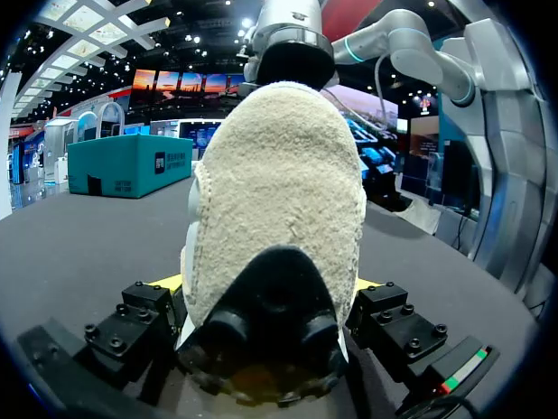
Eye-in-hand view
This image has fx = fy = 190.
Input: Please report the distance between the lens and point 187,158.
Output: Around 59 cm
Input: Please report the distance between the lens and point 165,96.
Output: Around 419 cm
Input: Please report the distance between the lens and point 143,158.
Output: Around 32 cm
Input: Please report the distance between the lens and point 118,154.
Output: Around 29 cm
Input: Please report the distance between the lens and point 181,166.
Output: Around 55 cm
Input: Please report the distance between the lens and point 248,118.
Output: Around 7 cm
